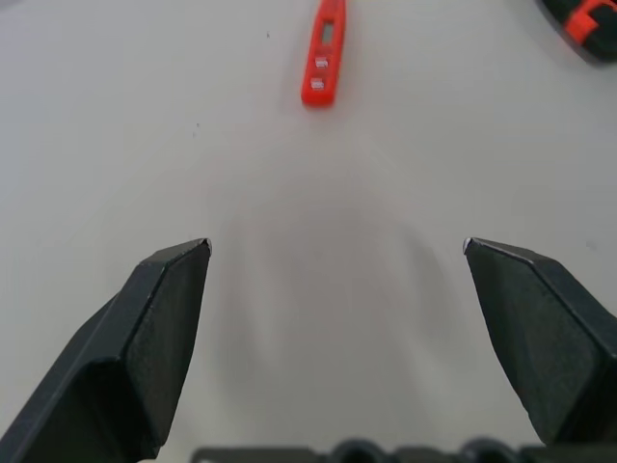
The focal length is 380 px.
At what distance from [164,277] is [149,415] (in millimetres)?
24

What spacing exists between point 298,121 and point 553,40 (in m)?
0.143

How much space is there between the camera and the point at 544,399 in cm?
6.9

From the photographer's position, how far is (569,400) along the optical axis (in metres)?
0.064

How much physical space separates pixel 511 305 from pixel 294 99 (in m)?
0.154

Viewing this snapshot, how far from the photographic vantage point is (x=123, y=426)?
6.3cm

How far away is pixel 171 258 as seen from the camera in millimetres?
78

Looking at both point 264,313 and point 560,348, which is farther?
point 264,313

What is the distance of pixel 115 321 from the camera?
6.2 centimetres

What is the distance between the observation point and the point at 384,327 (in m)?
0.149

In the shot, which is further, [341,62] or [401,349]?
[341,62]

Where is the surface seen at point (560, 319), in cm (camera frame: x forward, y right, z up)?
(6.6, 4.4, -1.5)

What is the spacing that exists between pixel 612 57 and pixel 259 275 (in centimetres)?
20.3

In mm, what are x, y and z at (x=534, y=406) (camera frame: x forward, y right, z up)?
(72, 43, -33)

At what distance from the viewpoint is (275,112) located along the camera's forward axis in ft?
0.648

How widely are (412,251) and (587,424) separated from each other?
101mm

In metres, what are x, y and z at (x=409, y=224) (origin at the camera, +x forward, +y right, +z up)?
(0.164, 0.044, 0.003)

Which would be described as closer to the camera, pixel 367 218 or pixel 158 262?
pixel 158 262

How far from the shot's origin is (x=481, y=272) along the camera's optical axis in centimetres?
9.5

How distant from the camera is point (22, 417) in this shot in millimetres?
53

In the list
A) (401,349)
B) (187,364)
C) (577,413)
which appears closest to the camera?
(577,413)

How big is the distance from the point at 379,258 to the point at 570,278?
9.2cm

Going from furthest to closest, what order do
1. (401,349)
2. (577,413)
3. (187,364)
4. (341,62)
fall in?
(341,62), (401,349), (187,364), (577,413)
